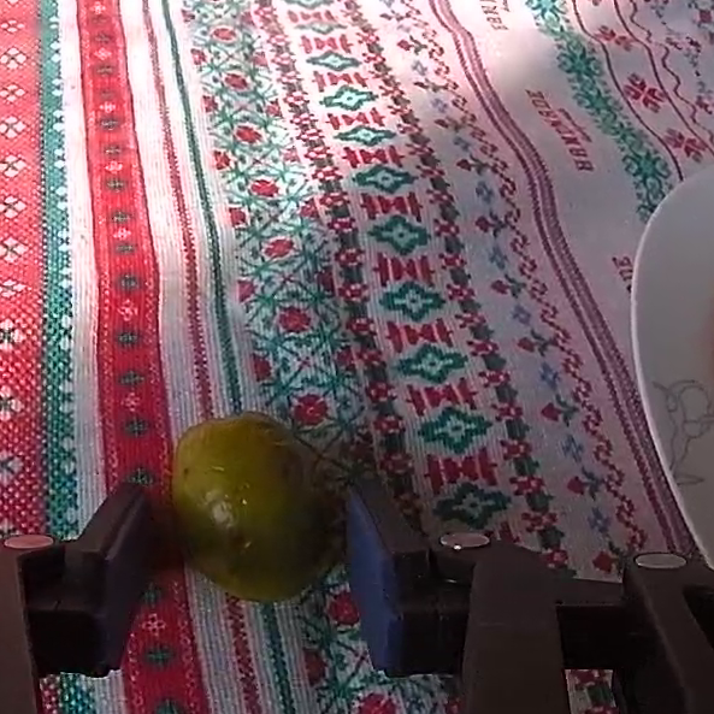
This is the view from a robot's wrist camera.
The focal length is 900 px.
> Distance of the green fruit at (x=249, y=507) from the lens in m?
0.152 m.
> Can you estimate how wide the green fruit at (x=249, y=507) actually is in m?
0.027 m.
